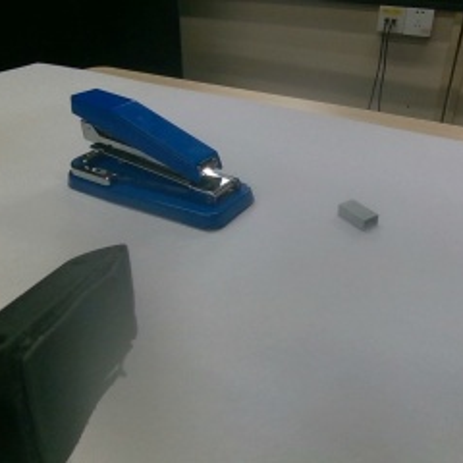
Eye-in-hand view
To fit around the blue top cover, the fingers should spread 2.4 cm.
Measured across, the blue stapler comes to 5.9 cm.
